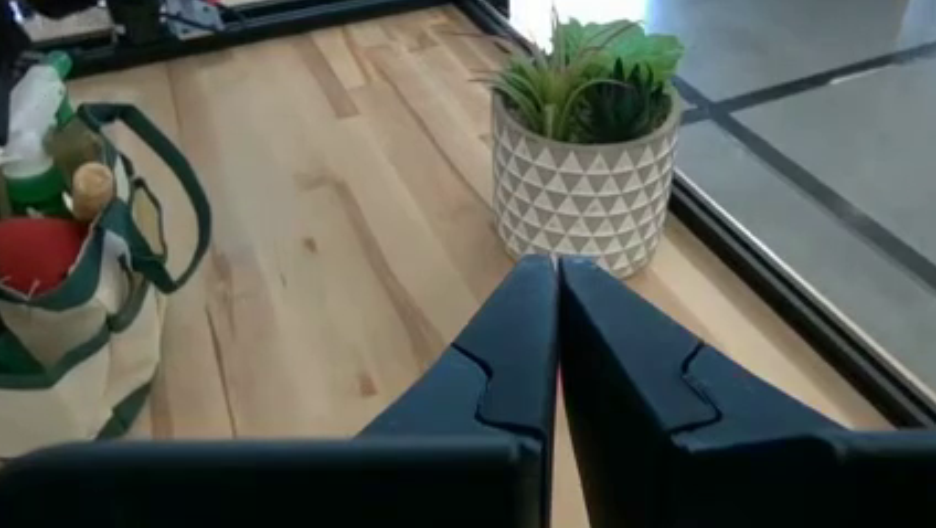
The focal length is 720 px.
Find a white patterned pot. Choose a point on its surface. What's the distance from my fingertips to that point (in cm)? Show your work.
Where the fingertips would meet: at (569, 289), depth ~ 10.9 cm
White patterned pot: at (579, 193), depth ~ 46.6 cm
Forward = object depth - fingertip depth = 46.6 - 10.9 = 35.7 cm
Right of the fingertips ~ 4.1 cm
Down from the fingertips ~ -0.2 cm
Total distance = sqrt(forward**2 + right**2 + down**2) = sqrt(35.7**2 + 4.1**2 + (-0.2)**2) = 35.9 cm
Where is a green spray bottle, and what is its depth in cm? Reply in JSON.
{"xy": [40, 109], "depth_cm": 42.7}
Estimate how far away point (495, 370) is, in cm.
6.9
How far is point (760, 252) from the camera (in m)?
0.532
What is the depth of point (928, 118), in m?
2.266
